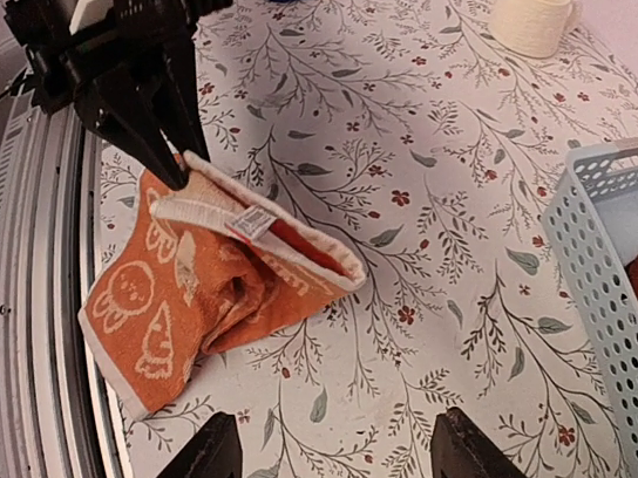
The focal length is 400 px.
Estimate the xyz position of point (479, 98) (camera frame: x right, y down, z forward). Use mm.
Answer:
(175, -153, 395)

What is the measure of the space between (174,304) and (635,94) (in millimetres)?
601

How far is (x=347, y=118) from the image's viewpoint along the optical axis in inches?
15.31

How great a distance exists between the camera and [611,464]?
0.22 meters

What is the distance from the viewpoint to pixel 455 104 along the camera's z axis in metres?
0.39

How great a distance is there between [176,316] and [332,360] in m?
0.12

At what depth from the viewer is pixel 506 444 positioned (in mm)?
243

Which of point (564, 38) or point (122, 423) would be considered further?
point (564, 38)

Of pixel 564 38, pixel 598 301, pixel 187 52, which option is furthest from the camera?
pixel 564 38

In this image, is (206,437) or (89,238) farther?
(89,238)

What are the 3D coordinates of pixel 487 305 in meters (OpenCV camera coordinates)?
(0.132, 0.053, 0.294)

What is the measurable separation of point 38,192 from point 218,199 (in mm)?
318

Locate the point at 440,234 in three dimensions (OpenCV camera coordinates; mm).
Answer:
(101, -3, 324)

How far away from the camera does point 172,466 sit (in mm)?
69

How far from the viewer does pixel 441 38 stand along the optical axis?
1.471 ft

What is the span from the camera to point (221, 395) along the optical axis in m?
0.28

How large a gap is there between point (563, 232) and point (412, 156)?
0.508 ft

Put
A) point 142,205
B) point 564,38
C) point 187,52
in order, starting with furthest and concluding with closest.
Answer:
point 564,38 → point 142,205 → point 187,52

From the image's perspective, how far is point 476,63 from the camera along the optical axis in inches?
16.64

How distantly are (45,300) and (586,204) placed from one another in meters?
0.46

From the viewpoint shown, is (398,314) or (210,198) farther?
(398,314)

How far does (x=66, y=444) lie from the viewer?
0.26m

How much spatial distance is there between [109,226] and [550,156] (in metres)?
0.44
